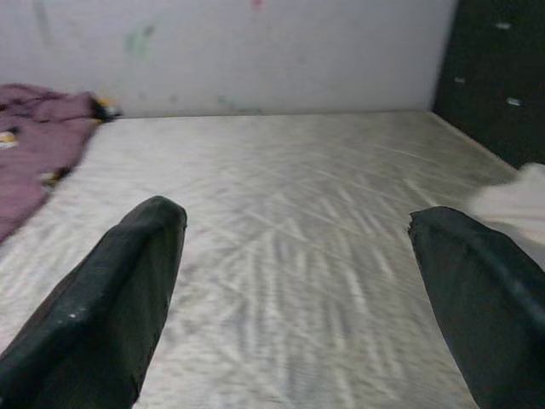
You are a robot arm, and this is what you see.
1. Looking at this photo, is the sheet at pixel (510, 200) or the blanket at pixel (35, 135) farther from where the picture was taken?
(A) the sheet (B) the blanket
(B)
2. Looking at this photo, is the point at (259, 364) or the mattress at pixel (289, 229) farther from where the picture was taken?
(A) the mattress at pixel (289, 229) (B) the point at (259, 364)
(A)
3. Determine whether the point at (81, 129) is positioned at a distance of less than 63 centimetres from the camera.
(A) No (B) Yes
(A)
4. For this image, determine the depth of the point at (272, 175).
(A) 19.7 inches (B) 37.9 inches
(B)
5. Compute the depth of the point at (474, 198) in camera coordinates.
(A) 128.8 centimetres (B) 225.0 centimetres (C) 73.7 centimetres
(C)
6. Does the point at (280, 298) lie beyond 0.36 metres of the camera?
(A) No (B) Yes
(B)
